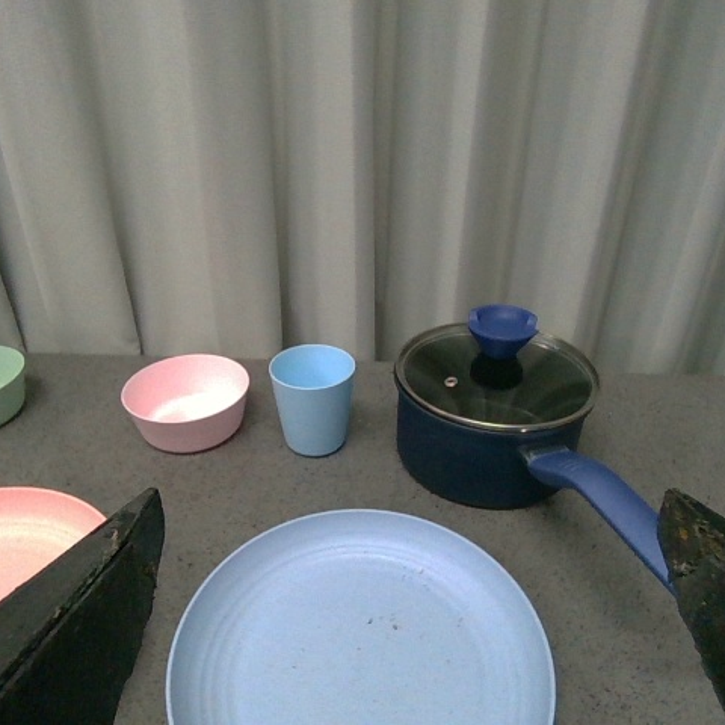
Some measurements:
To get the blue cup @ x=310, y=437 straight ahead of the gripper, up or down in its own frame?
Down

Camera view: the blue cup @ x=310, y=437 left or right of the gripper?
Left

